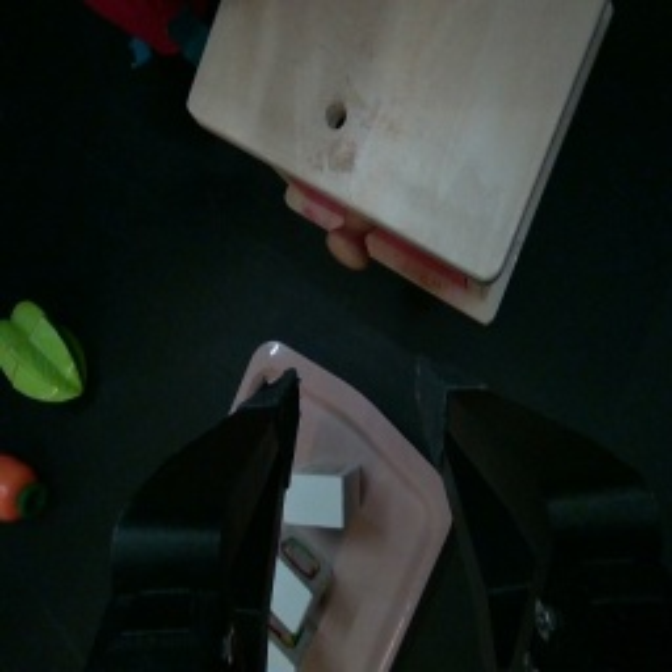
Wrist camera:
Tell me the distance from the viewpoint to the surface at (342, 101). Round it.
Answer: 0.16 m
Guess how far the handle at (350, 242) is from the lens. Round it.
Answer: 0.21 m
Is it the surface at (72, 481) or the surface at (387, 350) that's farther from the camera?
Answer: The surface at (72, 481)
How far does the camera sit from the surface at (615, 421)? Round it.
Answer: 0.22 m
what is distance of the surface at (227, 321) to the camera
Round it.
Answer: 0.31 m
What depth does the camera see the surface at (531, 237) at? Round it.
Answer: 0.24 m
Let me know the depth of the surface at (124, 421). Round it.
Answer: 0.33 m
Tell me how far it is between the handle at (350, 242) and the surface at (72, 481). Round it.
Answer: 0.30 m
